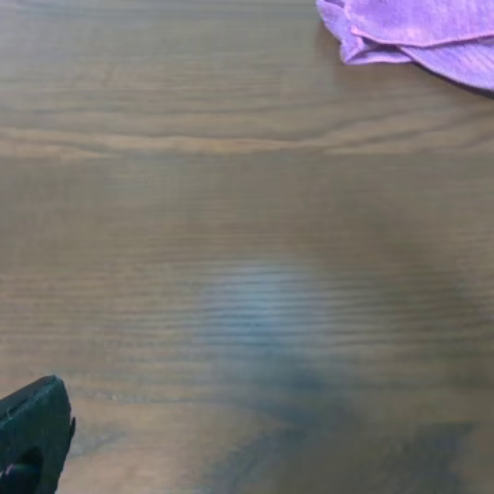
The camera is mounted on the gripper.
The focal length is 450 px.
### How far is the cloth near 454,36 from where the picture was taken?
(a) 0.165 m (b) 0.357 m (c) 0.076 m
b

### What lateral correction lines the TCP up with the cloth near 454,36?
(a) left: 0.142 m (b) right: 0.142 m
b

